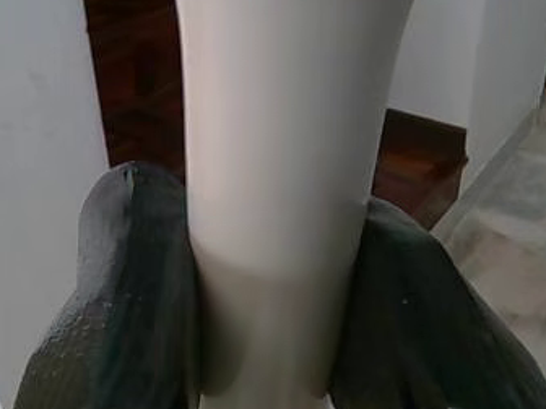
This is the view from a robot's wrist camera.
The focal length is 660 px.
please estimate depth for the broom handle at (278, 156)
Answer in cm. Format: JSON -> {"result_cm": 6.4}
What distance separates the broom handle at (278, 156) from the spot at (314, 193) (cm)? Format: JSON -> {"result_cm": 0.6}
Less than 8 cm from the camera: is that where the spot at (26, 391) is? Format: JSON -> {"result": true}
